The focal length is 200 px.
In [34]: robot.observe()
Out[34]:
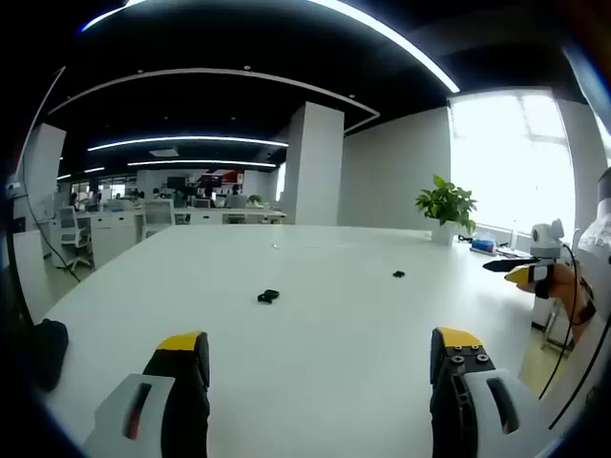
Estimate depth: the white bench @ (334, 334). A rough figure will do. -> 200 mm.
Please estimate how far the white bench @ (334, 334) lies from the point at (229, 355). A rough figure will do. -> 111 mm.
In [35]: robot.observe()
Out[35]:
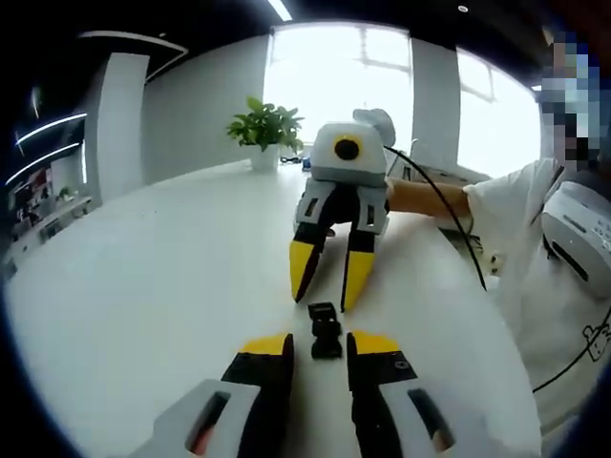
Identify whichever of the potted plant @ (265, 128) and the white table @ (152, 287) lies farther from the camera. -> The potted plant.
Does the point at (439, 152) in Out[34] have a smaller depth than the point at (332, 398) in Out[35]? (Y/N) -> N.
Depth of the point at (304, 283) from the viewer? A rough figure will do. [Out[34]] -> 335 mm.
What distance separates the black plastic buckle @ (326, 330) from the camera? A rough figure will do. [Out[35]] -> 130 mm.
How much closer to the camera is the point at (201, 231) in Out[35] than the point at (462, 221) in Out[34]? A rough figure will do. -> 552 mm.
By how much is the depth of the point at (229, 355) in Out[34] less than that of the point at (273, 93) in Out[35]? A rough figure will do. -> 1769 mm.
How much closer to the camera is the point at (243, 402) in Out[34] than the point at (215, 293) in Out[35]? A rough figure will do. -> 72 mm.
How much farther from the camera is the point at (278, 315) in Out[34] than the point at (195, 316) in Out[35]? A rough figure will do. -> 86 mm.
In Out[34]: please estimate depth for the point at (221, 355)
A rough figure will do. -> 144 mm.
